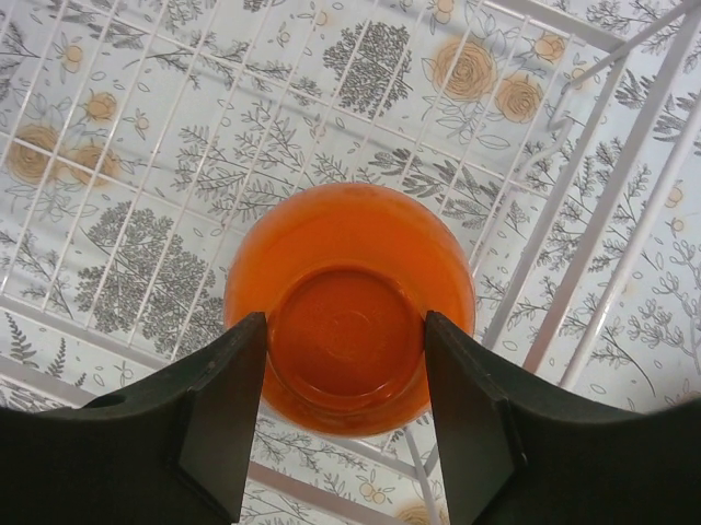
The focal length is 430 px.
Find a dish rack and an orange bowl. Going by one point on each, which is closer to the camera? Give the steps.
Dish rack: at (475, 139), depth ≈ 27.9 cm
Orange bowl: at (346, 265), depth ≈ 14.8 cm
Comparison: 14.8 < 27.9
Answer: orange bowl
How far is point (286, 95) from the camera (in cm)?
27.9
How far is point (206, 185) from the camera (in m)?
0.283
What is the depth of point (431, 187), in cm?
28.1
